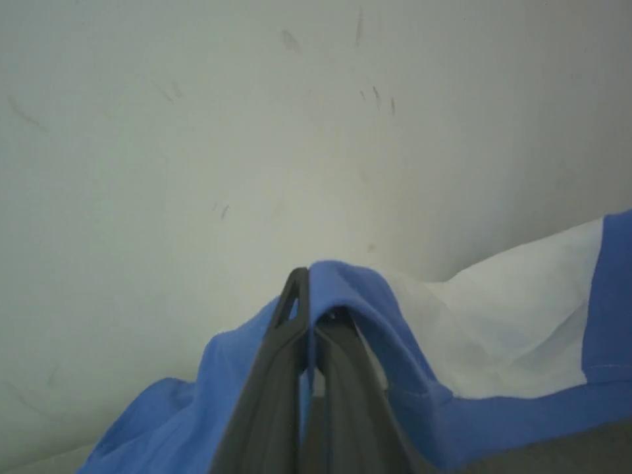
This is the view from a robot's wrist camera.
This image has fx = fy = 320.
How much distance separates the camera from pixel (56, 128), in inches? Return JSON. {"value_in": 9.1}
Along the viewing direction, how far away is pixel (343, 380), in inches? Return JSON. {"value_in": 2.5}
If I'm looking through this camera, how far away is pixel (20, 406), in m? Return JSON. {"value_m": 0.302}
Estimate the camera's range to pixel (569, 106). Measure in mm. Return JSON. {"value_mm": 389}
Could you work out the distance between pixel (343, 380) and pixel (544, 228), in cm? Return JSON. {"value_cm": 52.6}
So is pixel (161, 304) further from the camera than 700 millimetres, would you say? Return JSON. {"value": false}
